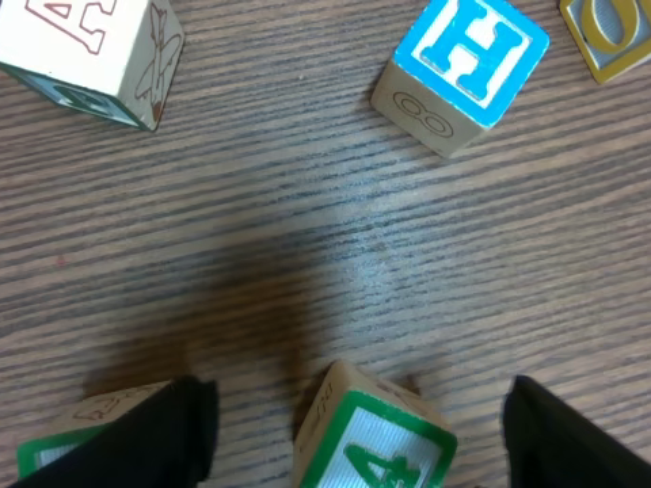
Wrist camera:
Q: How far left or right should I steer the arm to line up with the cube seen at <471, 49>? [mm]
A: 32 right
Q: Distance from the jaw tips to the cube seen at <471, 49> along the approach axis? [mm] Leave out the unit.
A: 46
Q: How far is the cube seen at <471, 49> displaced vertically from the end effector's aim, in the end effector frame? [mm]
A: 68 up
